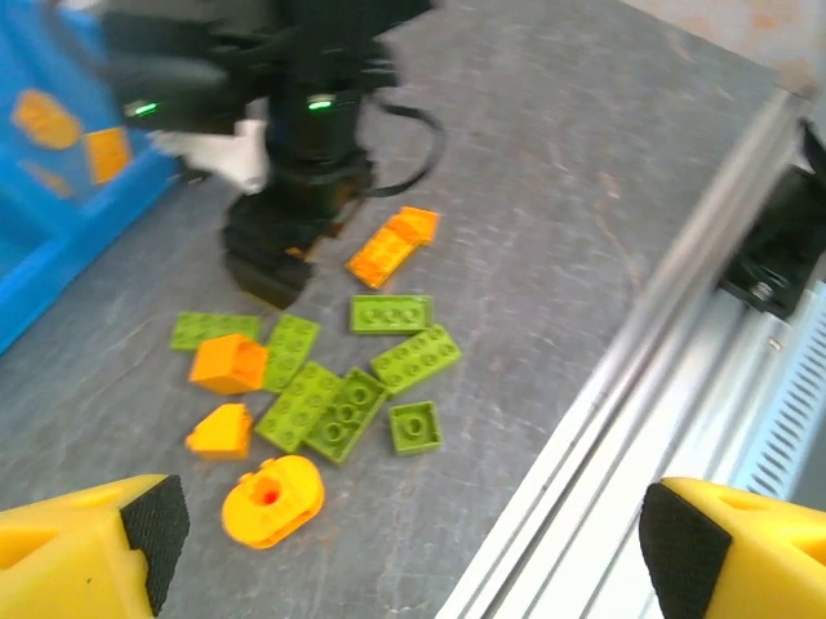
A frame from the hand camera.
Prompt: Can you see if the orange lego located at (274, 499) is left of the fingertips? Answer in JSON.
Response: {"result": true}

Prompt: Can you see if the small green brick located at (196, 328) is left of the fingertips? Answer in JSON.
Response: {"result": true}

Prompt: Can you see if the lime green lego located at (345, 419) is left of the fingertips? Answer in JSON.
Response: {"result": true}

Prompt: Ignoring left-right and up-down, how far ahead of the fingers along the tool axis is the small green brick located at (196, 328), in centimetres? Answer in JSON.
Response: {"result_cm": 28.0}

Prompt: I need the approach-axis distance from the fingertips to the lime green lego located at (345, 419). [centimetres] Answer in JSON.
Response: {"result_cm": 22.7}

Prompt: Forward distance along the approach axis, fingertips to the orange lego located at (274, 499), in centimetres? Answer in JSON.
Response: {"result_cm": 16.5}

